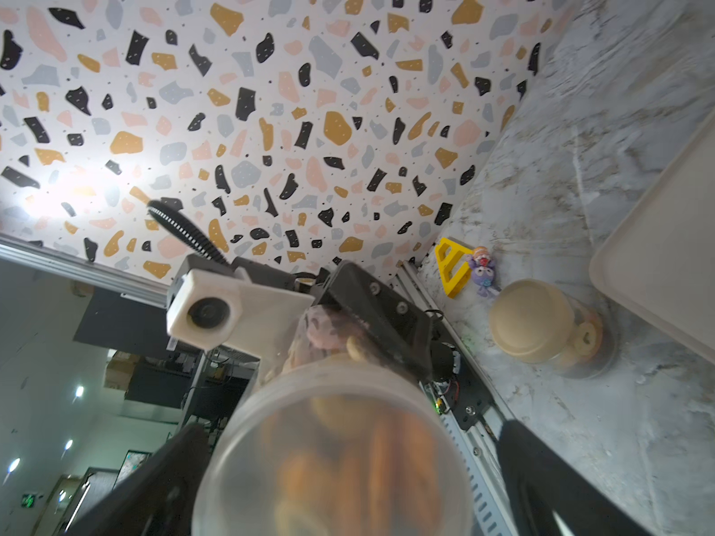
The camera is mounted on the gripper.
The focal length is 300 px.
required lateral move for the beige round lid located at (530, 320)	Right.
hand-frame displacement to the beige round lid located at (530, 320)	18.0 cm right, then 9.7 cm down, then 19.2 cm forward.
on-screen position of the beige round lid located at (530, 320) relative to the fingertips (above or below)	Above.
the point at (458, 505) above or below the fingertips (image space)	Below.
